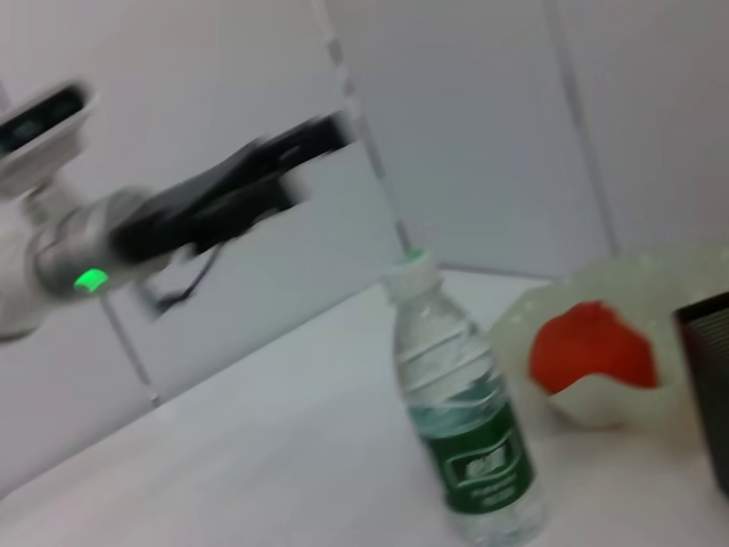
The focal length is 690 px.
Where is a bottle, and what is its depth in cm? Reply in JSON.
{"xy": [451, 384], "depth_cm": 38.1}
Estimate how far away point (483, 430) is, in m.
0.39
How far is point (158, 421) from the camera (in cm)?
83.5
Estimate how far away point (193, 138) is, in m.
0.86
